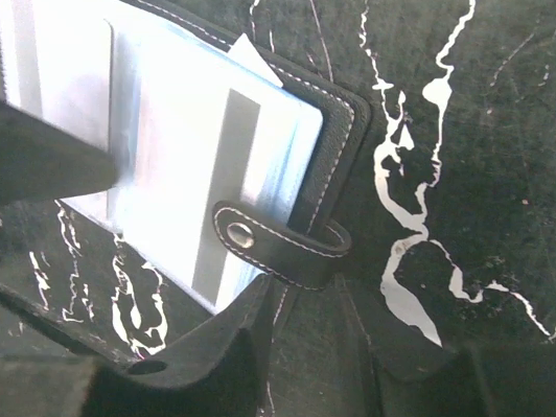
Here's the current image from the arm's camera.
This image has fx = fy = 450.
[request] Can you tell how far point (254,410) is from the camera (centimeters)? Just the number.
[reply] 10.1
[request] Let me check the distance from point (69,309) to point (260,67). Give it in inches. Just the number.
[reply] 8.2
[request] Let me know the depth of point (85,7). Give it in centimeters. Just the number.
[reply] 15.6
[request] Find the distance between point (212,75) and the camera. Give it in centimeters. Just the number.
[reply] 13.8
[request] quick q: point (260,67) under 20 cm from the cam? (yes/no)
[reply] yes
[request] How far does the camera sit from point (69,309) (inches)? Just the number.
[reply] 10.8
